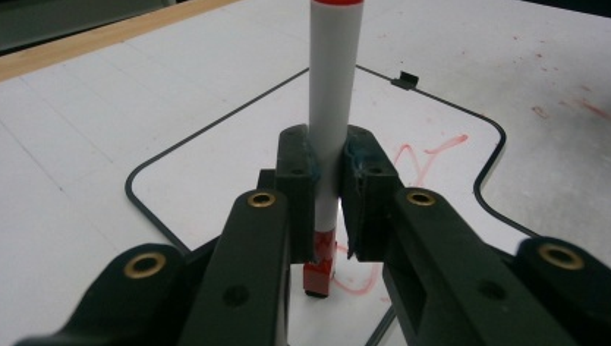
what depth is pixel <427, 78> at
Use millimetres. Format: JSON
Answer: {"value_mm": 273}
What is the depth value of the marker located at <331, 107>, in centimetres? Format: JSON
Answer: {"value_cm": 8.6}
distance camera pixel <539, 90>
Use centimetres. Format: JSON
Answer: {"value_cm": 26.5}
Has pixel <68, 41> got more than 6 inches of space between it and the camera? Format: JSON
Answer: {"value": true}
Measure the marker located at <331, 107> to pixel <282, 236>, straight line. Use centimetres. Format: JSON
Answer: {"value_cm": 3.9}
